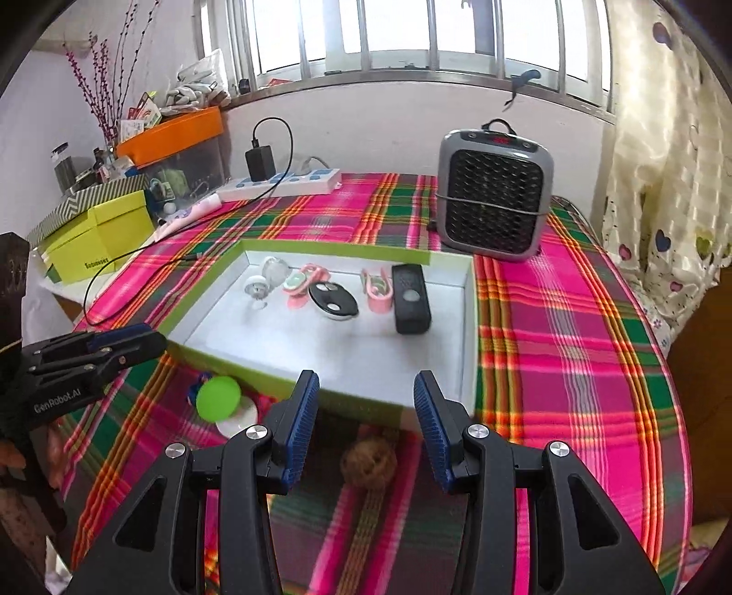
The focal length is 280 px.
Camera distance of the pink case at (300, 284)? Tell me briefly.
Around 237 mm.

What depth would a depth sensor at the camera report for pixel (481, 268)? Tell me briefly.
269 mm, roughly.

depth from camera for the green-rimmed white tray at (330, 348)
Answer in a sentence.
The green-rimmed white tray at (330, 348) sits about 212 mm away.

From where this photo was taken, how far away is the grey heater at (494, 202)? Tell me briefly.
Somewhere near 235 mm.

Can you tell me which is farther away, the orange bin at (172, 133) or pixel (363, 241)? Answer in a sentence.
The orange bin at (172, 133) is the farther one.

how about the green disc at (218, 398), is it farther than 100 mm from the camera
Yep.

